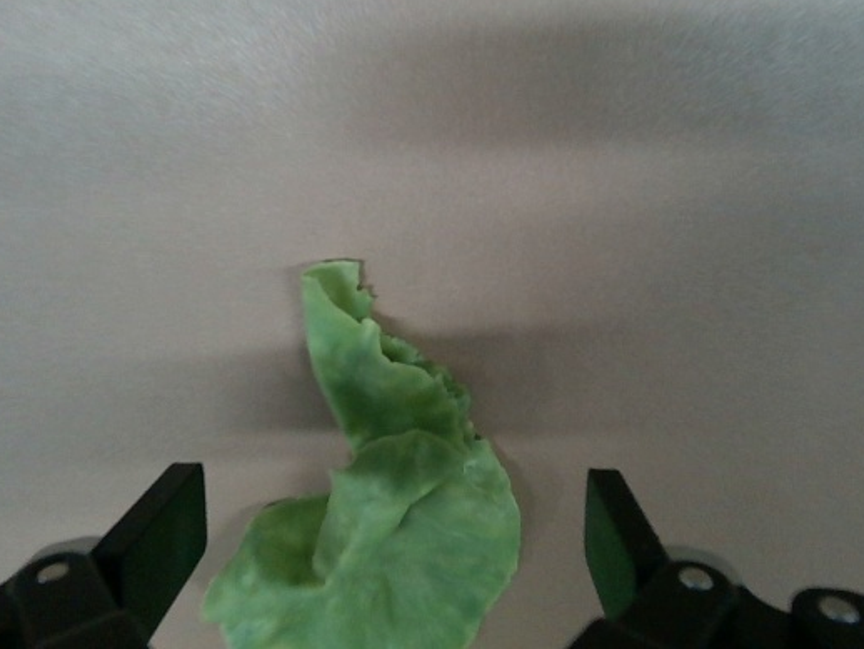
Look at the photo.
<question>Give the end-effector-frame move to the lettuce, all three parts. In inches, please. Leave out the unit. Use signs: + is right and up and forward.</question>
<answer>-0.1, -1.6, 1.6</answer>
